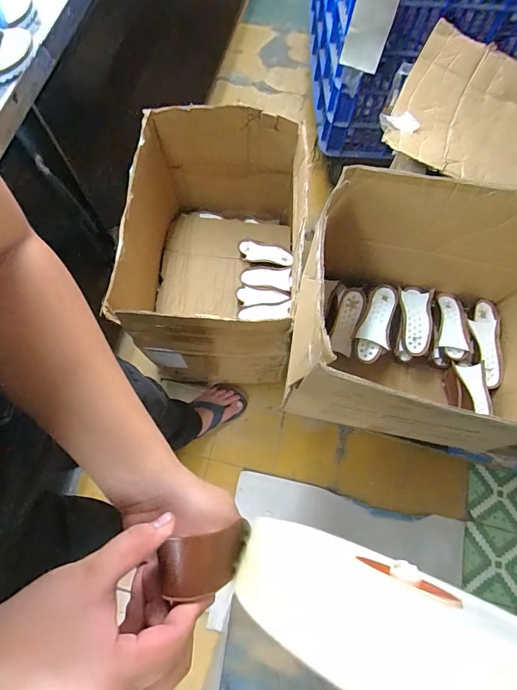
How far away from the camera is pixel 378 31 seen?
100.0cm

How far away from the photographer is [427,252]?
85.3 cm

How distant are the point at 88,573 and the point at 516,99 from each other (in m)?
1.273

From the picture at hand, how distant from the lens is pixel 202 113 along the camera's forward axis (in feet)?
3.496

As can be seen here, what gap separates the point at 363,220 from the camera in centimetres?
82.0

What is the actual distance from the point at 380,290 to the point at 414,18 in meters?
0.747

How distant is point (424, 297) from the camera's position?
0.971 metres

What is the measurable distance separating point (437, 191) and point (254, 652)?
3.279ft

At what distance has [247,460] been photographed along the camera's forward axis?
4.071ft

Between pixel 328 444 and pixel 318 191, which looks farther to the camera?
pixel 318 191

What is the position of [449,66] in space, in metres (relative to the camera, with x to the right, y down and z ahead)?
(0.470, -0.684, 0.944)

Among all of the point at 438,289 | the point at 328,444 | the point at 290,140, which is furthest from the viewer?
the point at 328,444

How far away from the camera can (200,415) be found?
118.5 cm

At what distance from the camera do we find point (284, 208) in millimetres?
1386

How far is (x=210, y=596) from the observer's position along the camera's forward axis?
1.013 feet

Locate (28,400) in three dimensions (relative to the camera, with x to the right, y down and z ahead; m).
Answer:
(-0.196, 0.048, 0.328)

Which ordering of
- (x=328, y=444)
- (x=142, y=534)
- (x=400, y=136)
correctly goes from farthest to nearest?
1. (x=328, y=444)
2. (x=400, y=136)
3. (x=142, y=534)

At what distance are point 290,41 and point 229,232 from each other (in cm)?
121.8

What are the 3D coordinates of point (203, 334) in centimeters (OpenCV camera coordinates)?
(-13.0, -2.5, 91.4)

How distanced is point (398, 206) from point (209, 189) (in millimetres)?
789

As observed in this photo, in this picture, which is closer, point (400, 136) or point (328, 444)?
point (400, 136)

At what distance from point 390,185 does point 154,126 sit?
0.690m
